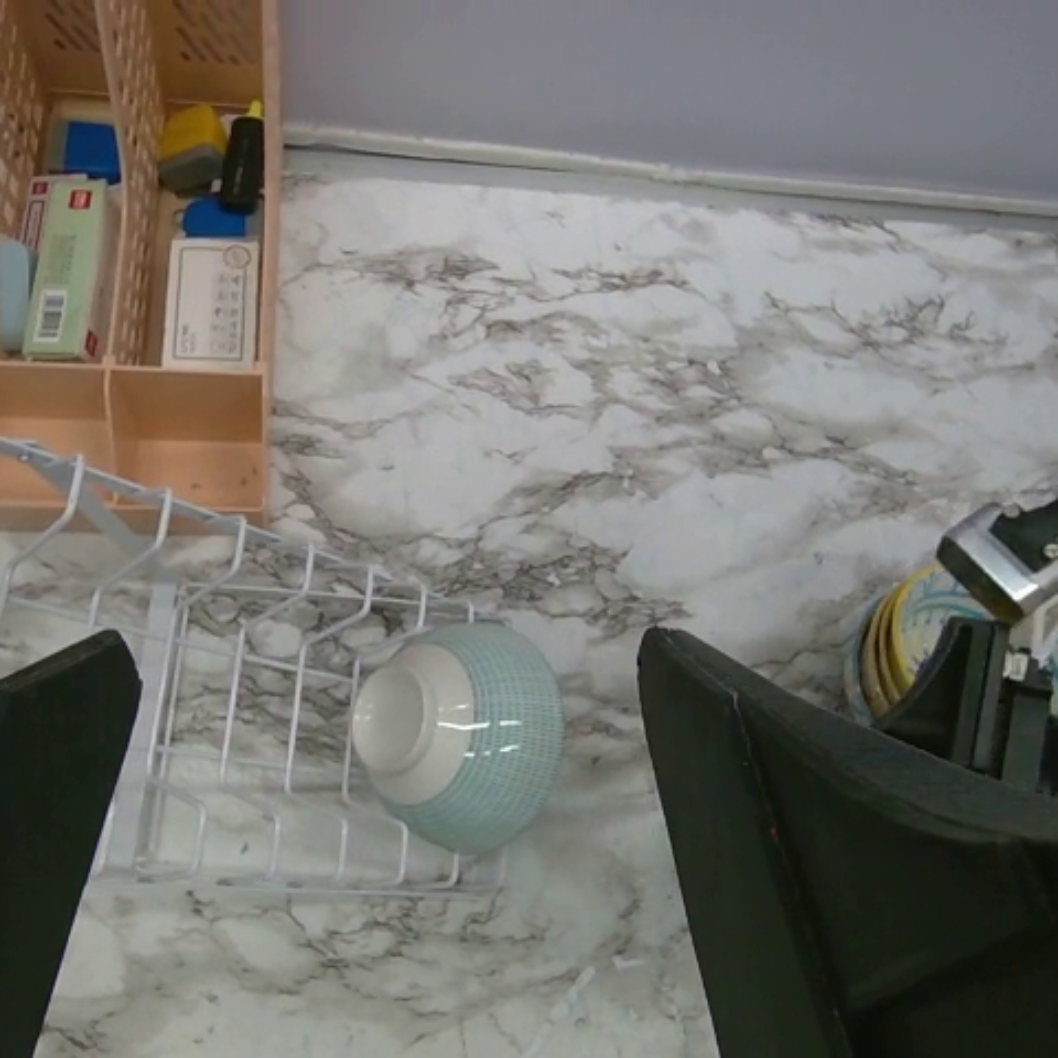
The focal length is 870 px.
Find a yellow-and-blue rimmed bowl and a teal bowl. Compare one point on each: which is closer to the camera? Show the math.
Yellow-and-blue rimmed bowl: at (907, 640), depth ~ 47.5 cm
Teal bowl: at (466, 735), depth ~ 37.8 cm
Comparison: 37.8 < 47.5
Answer: teal bowl
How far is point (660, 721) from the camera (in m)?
0.137
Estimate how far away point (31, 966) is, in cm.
11.1
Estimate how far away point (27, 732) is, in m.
0.110
